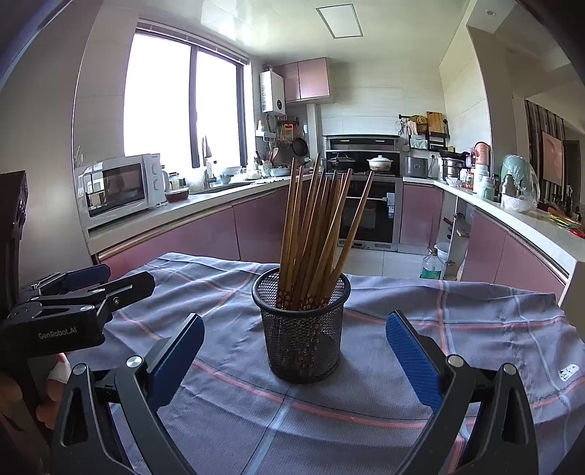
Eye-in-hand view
Question: Depth to pixel [255, 193], please. Measure in m. A rough figure will do. Tell me briefly.
Answer: That's 1.3 m.

Question: Depth to pixel [120, 298], please. Measure in m. A rough figure will do. Tell me briefly.
Answer: That's 0.1 m.

Question: Depth to pixel [428, 126], please. Measure in m. A rough figure will do. Tell me briefly.
Answer: That's 1.9 m.

Question: Depth to pixel [343, 123], please. Measure in m. A rough figure will do. Tell me briefly.
Answer: That's 2.4 m.

